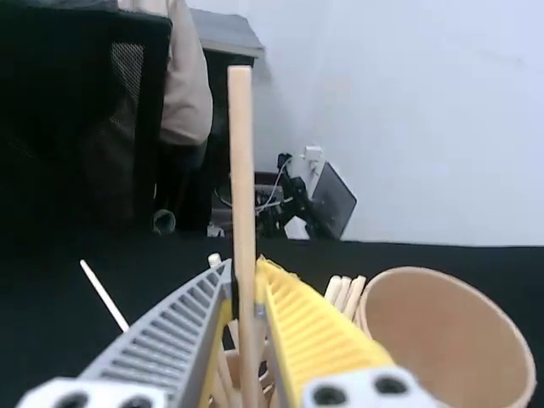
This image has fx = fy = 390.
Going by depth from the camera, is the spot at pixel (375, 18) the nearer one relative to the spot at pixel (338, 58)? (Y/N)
Y

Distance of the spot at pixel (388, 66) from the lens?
1.15 metres

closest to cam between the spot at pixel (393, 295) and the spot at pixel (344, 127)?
the spot at pixel (393, 295)

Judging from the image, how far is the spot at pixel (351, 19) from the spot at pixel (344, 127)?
0.37 metres

